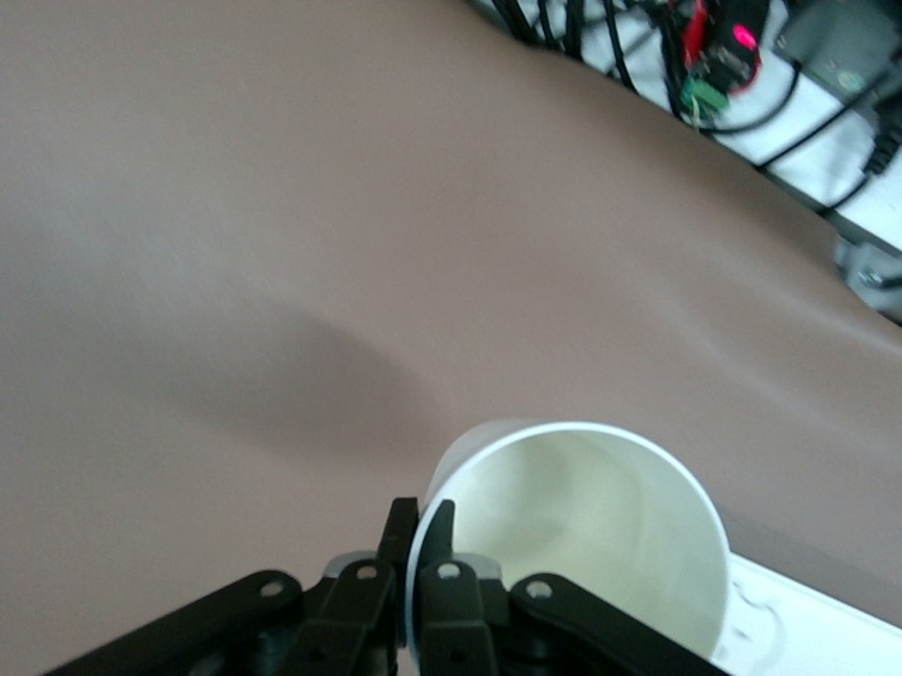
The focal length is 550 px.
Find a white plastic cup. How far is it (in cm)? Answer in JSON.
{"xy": [587, 503], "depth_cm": 18.6}
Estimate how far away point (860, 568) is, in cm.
33.9
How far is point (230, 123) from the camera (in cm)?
30.9
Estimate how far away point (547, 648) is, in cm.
10.4
